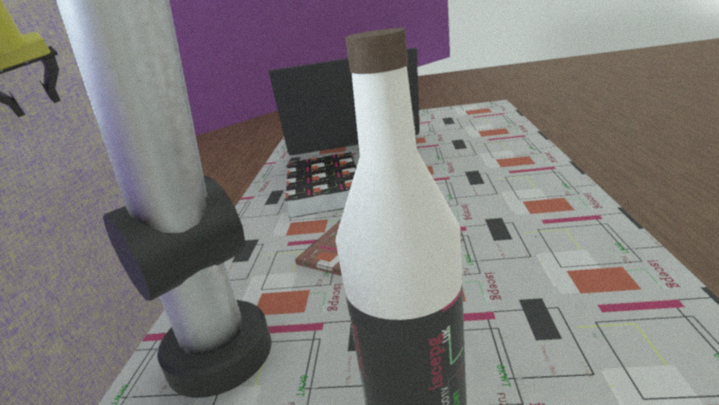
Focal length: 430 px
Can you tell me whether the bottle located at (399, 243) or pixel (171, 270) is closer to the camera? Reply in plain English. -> Comparing the bottle located at (399, 243) and pixel (171, 270), the smaller distance from the camera belongs to the bottle located at (399, 243).
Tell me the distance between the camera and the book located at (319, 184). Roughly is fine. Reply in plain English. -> The estimated depth of the book located at (319, 184) from the camera is 75 cm.
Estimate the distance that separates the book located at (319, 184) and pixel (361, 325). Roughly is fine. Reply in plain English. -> The distance from the book located at (319, 184) to pixel (361, 325) is 50 cm.
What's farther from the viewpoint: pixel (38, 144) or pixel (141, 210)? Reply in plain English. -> Comparing how far pixel (38, 144) and pixel (141, 210) are from the camera, the farther is pixel (38, 144).
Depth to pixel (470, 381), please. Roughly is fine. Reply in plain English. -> The camera sees pixel (470, 381) at a depth of 39 cm.
